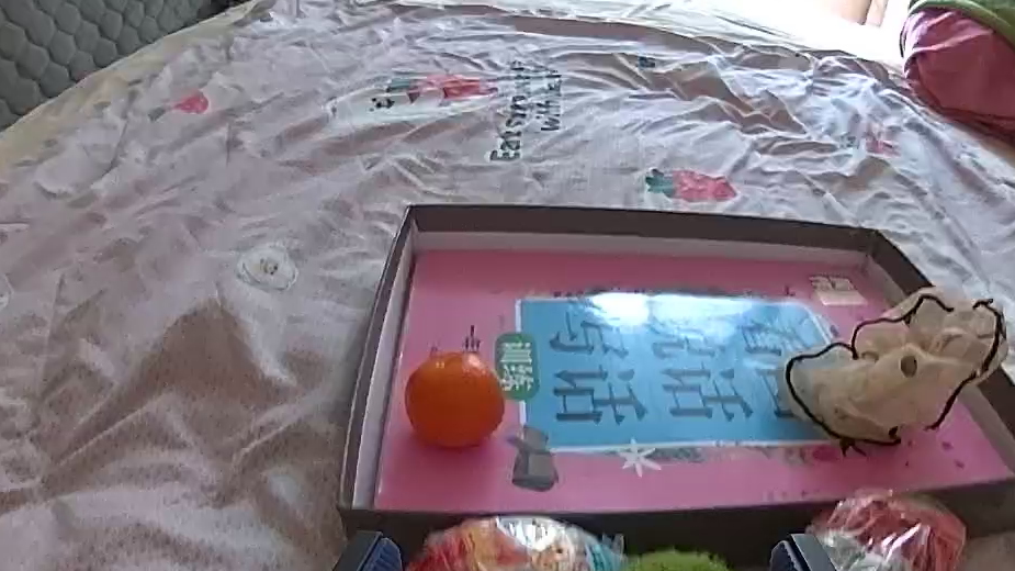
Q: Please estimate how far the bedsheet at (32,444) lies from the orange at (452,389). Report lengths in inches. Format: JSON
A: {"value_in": 8.1}
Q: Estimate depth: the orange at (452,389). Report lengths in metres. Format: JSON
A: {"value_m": 0.258}
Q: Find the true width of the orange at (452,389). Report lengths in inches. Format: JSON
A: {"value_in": 1.5}
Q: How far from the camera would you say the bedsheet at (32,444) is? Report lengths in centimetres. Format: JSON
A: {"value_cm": 23.1}
